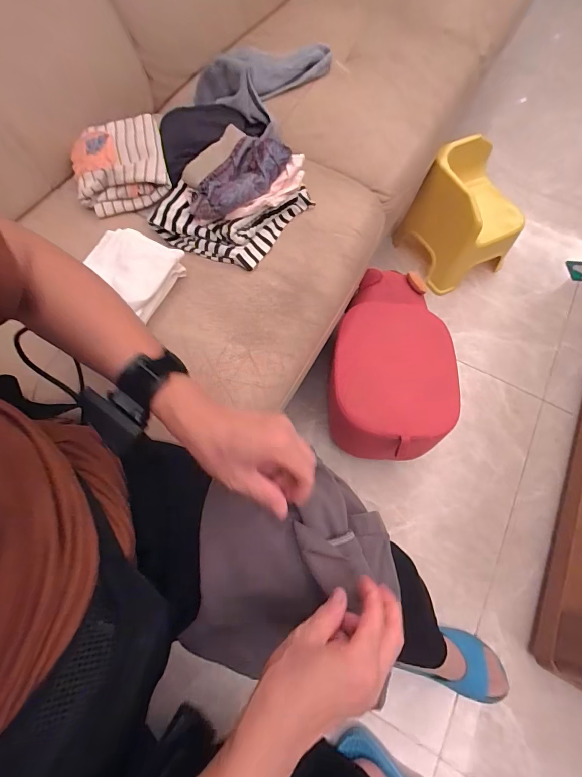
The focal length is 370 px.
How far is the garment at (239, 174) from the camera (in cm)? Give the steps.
Edges: (280, 141), (205, 223)
Actual size ≈ 17.5 cm
Size in pixels = √((280 - 205)² + (223 - 141)²) = 111 px
Depth = focal length · actual size / size in pixels = 370 · 17.5 / 111 = 58.3 cm
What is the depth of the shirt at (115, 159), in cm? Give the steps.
Edges: (111, 121), (129, 213)
Actual size ≈ 15.0 cm
Size in pixels = √((129 - 111)² + (213 - 121)²) = 94 px
Depth = focal length · actual size / size in pixels = 370 · 15.0 / 94 = 59.0 cm
